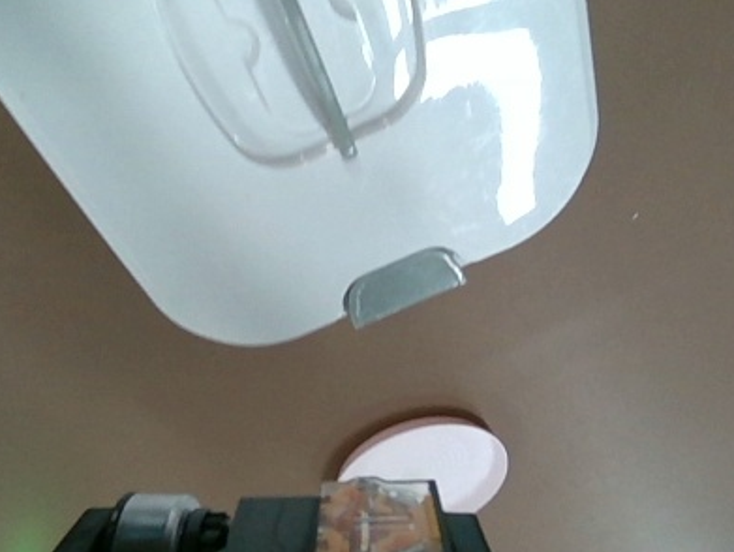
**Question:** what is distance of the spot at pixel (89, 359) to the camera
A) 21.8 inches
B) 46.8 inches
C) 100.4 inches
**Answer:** A

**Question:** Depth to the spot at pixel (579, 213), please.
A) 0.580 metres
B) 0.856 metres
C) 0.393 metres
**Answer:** A

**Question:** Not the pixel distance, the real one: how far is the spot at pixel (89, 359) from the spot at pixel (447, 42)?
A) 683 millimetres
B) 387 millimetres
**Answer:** B

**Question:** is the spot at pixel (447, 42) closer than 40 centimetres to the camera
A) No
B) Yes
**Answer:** B

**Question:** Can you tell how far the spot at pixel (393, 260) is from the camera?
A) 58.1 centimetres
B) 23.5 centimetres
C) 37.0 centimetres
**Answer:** C

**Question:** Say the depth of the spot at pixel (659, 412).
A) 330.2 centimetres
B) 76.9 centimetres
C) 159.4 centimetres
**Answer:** B

